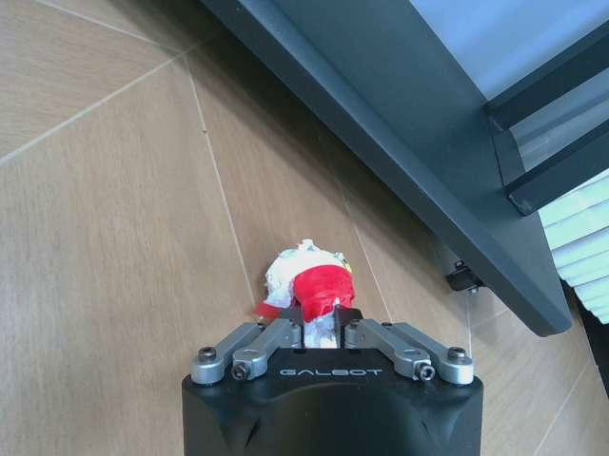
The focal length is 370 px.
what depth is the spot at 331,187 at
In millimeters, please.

355

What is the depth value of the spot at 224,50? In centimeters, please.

33.3

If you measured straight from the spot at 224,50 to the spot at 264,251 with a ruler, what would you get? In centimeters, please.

19.4

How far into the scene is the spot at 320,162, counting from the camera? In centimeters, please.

36.0

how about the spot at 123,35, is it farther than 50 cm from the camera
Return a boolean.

false

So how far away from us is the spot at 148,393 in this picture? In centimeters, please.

17.8

